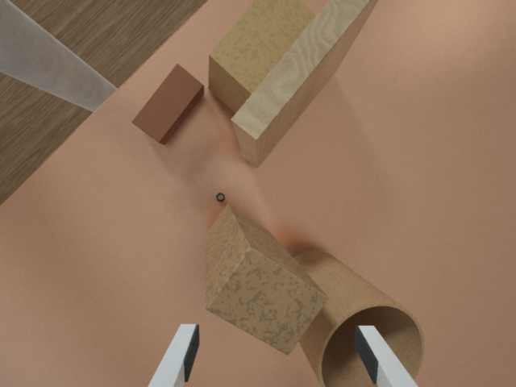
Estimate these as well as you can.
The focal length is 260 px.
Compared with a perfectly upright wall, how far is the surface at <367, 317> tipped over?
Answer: Roughly 0°
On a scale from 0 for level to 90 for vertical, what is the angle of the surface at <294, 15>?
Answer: Roughly 0°
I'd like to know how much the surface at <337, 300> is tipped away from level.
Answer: Roughly 90°
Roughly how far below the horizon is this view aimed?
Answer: Roughly 77°
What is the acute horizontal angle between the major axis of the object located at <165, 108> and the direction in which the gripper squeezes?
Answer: Roughly 52°
